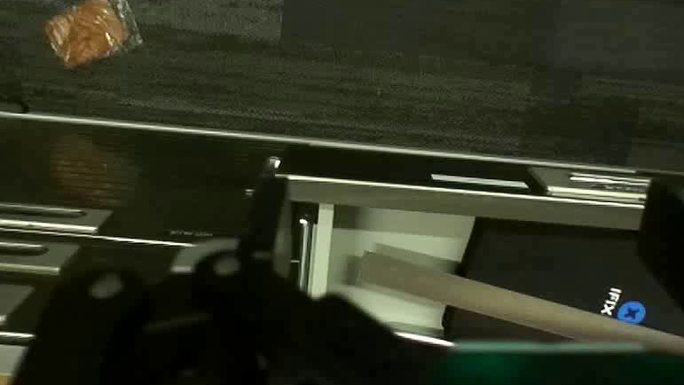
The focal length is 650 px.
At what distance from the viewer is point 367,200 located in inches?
18.01

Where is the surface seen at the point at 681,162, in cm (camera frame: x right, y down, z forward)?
(74.2, -6.5, 141.0)

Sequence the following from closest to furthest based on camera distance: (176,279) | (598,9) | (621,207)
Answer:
(176,279), (621,207), (598,9)

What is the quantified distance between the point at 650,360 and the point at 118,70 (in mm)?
1406

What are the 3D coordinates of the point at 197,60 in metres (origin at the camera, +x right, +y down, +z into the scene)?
(-0.302, -0.277, 1.361)

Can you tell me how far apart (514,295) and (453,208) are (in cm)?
11.0

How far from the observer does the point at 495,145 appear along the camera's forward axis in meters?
1.400

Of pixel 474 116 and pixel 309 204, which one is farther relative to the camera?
pixel 474 116

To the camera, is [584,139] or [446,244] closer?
[446,244]

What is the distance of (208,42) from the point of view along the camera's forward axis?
1351mm

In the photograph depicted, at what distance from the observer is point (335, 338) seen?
88 mm

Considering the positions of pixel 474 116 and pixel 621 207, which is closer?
pixel 621 207

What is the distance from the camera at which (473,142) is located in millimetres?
1398

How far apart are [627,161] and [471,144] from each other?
345 mm

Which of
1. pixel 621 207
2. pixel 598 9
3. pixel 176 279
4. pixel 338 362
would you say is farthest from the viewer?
pixel 598 9

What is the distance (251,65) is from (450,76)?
418mm

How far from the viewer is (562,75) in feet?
4.442

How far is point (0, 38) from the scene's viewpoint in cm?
136.3

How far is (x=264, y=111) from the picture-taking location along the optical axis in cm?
138.7

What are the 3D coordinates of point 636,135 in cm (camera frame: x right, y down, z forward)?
(63.5, -12.4, 139.1)

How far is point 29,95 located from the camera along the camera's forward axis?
54.81 inches

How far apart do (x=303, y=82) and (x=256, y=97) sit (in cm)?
10.5

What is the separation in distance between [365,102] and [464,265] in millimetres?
888
